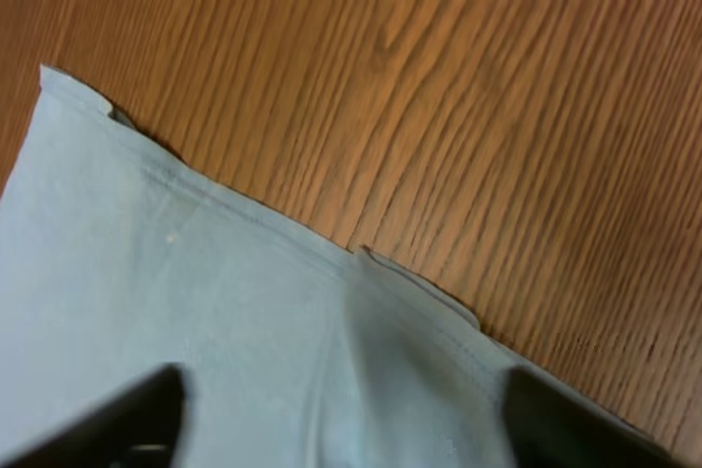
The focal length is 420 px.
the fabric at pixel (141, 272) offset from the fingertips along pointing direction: 5 inches
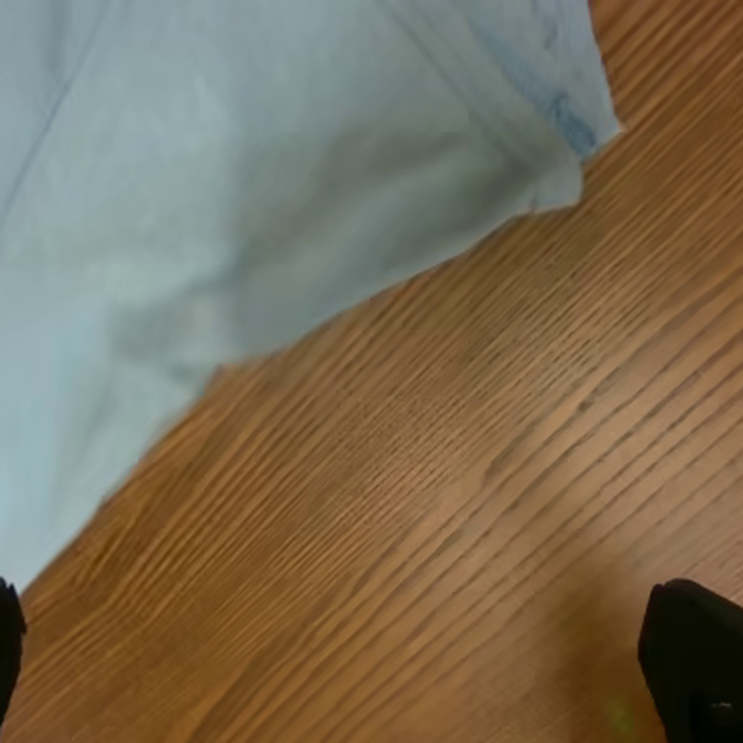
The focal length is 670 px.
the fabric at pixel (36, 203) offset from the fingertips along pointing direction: 7 inches
